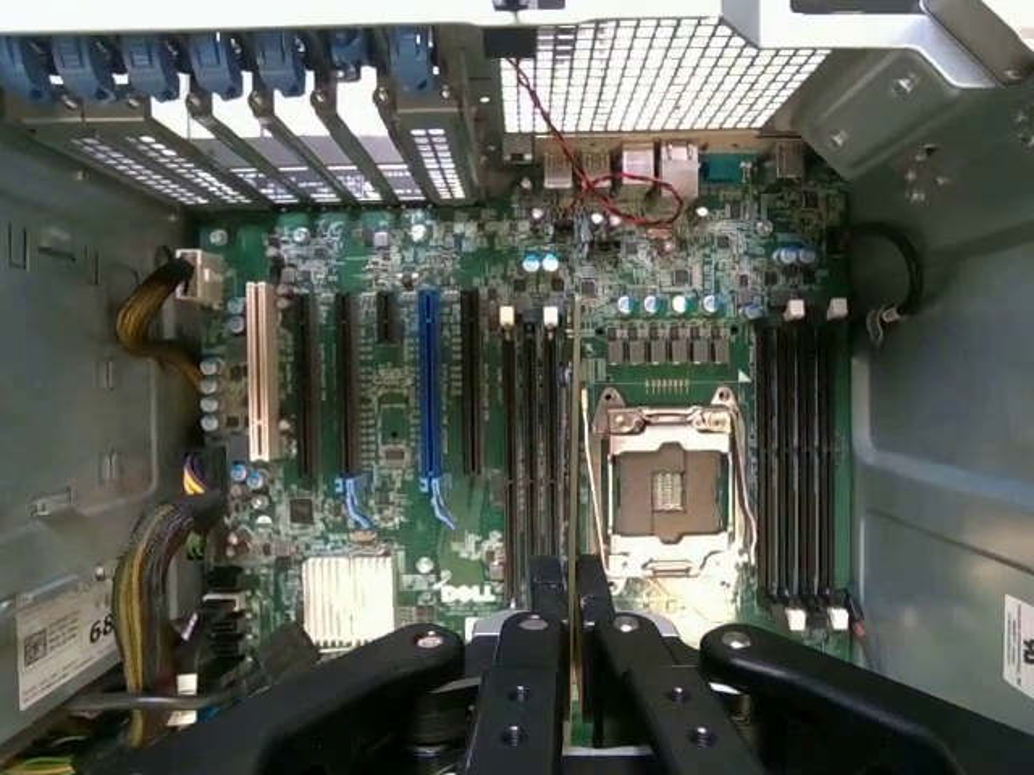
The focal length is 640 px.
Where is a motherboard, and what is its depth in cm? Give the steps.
Location: (449, 396)
Opposite edges: (202, 406), (847, 406)
Size in the image = 847 − 202 = 645 px
Real size ≈ 31.5 cm
Distance from the camera = focal length × real size ÷ size in the image = 640 × 31.5 ÷ 645 = 31.3 cm
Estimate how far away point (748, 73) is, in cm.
22.2
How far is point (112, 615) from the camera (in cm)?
23.4
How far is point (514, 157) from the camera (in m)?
0.29
